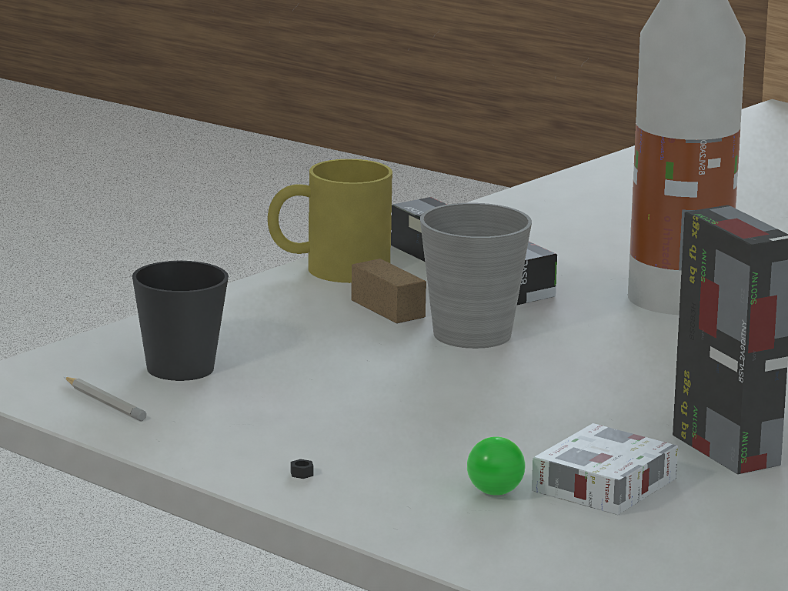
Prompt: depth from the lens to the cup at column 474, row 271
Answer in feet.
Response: ~8.7 feet

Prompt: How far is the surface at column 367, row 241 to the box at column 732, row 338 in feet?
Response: ~1.6 feet

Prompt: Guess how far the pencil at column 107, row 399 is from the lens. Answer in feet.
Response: ~8.4 feet

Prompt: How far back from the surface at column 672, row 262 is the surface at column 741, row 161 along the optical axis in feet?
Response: ~1.4 feet

